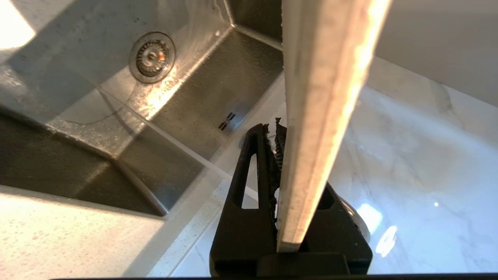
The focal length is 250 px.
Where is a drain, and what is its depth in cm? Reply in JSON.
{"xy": [153, 53], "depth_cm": 53.9}
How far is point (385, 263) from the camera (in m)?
0.513
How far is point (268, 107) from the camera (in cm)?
60.1
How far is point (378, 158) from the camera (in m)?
0.597
